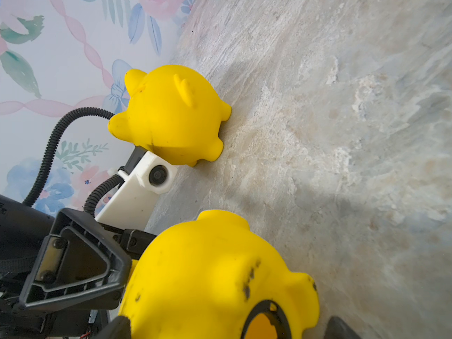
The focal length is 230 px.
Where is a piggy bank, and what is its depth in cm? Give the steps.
Position in the image: (174, 114)
Opposite edges: (130, 98), (218, 129)
Apparent span = √((218 - 130)² + (129 - 98)²) = 93 px
Physical span ≈ 9.5 cm
Distance from the camera = focal length × physical span / apparent span = 230 × 9.5 / 93 = 23.5 cm
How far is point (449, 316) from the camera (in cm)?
10.4
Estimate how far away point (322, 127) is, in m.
0.185
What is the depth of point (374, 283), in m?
0.128
